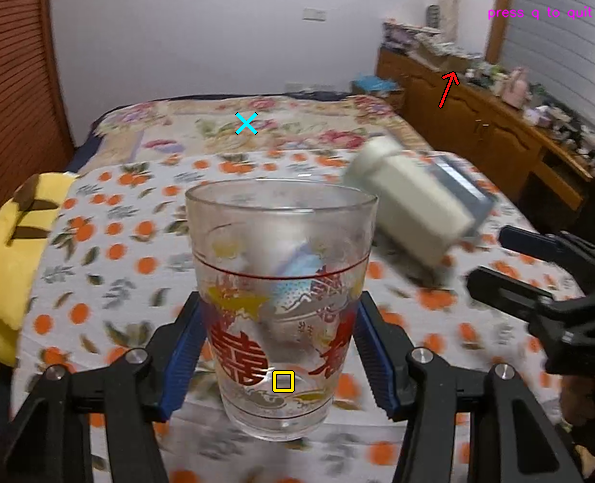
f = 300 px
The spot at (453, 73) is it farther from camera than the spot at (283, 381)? Yes.
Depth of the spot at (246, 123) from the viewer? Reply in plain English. The range from the camera to the spot at (246, 123) is 1.081 meters.
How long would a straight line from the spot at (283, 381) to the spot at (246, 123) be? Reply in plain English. As the crow flies, the spot at (283, 381) to the spot at (246, 123) is 1.129 meters.
